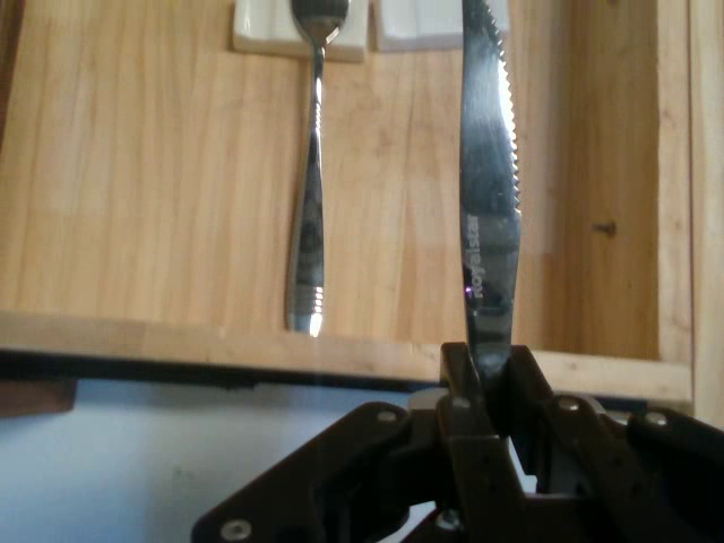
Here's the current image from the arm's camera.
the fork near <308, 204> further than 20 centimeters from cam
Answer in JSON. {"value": true}
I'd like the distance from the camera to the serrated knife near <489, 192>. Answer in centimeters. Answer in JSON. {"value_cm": 17.3}
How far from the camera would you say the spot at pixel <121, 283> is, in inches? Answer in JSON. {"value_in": 14.4}
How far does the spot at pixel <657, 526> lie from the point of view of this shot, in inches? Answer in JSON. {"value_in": 3.7}
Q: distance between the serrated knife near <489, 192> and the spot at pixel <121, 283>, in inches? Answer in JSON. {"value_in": 9.9}
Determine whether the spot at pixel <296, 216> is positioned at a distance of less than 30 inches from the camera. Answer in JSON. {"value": true}
